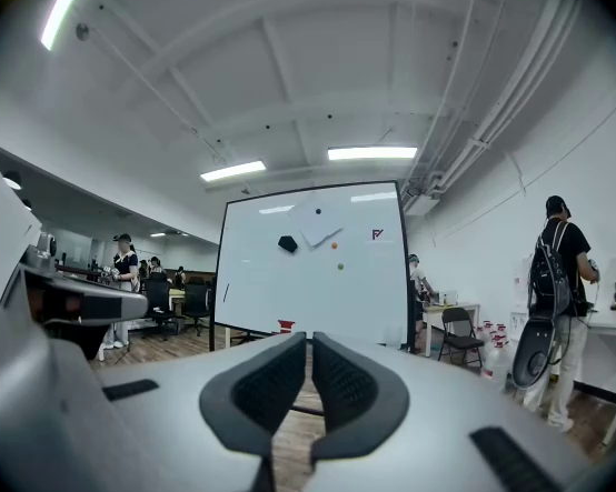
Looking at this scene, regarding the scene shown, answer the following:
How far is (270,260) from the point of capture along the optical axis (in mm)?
1020

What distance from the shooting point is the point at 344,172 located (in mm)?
3703

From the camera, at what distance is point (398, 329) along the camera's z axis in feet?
2.383

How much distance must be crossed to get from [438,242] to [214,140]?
5.566 meters

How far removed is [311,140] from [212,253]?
4196 mm

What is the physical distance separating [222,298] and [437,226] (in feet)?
15.127

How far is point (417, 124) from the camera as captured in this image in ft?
7.656

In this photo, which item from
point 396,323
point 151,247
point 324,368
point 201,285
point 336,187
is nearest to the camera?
point 324,368

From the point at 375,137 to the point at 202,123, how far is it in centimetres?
329.9

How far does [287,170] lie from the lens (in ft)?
12.324

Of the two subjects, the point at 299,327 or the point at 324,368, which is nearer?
the point at 324,368

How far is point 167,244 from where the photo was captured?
16.057 feet

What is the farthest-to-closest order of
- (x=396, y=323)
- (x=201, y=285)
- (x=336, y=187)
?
(x=201, y=285) > (x=336, y=187) > (x=396, y=323)

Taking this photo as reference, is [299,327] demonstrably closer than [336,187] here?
Yes

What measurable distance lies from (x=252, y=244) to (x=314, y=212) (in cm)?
45.4

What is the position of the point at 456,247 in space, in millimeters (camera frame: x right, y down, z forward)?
(3044, 8, 2806)

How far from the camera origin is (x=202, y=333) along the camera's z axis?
2.994 metres

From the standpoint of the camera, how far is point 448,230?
10.179 feet

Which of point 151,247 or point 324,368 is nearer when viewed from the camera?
point 324,368

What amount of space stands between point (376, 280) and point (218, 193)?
16.025 ft

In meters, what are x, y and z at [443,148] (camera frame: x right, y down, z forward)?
(2.396, -1.751, 2.282)

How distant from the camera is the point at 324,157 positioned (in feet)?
11.368

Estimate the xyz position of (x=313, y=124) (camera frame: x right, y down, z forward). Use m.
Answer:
(0.093, -2.208, 2.696)
